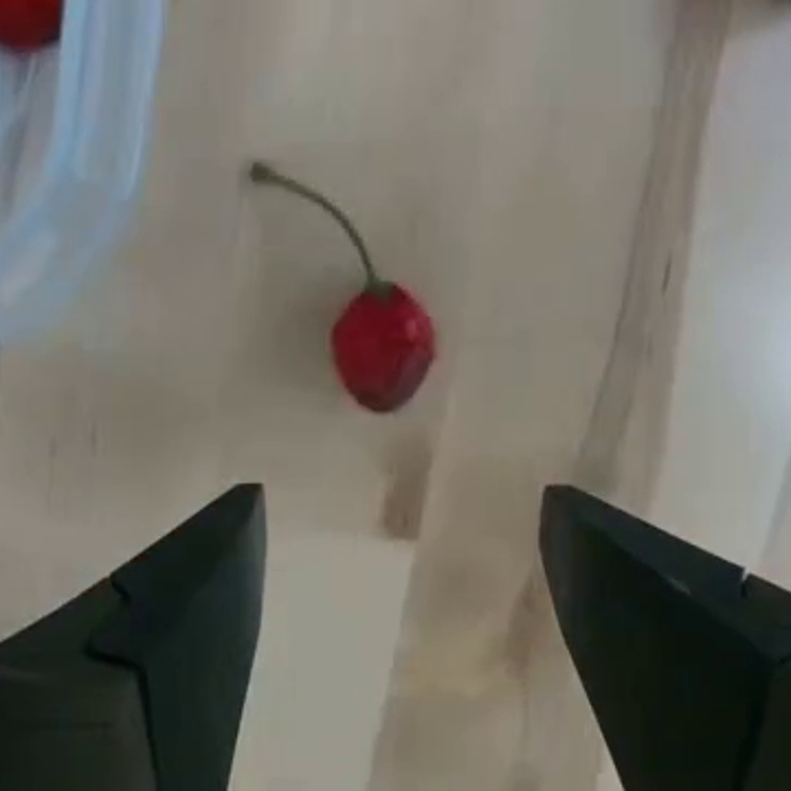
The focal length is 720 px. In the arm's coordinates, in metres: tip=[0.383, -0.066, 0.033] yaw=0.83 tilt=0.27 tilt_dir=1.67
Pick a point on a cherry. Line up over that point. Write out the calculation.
Cherry: pixel (379, 346)
Spot straight below the gripper: (373, 461)
Gap right in the picture: about 0.000 m
Gap up in the picture: about 0.024 m
Picture right, in the arm's axes = (cos(yaw), sin(yaw)) = (cos(0.83), sin(0.83)) = (0.675, 0.738)
Picture up, in the arm's axes = (-sin(yaw), cos(yaw)) = (-0.738, 0.675)
Move = gap right * picture right + gap up * picture up = 0.000 * (0.675, 0.738) + 0.024 * (-0.738, 0.675) = (-0.018, 0.016) m
New position = tip + move = (0.383, -0.066) + (-0.018, 0.016) = (0.365, -0.050) m
Distance to move = sqrt((-0.018)^2 + 0.016^2) = 0.024 m
Lined up to begin with (within 0.02 m)? 0.024 >= 0.02, so no
